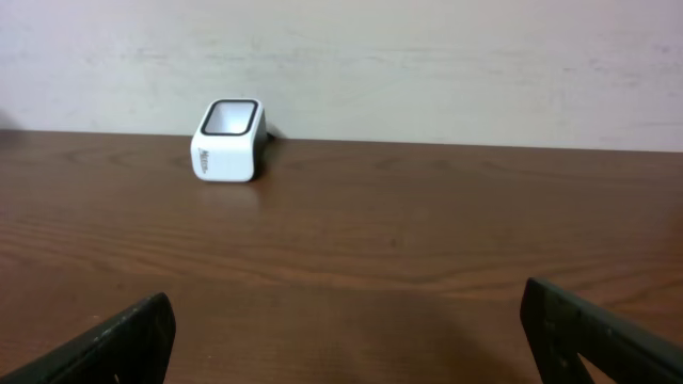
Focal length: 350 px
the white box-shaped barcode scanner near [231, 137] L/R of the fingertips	Left.
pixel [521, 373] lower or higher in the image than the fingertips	Lower.
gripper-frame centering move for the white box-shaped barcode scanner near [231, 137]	Left by 14.7 centimeters; down by 5.6 centimeters.
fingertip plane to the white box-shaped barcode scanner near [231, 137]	37.9 centimeters.
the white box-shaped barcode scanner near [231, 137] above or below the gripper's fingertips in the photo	Above.
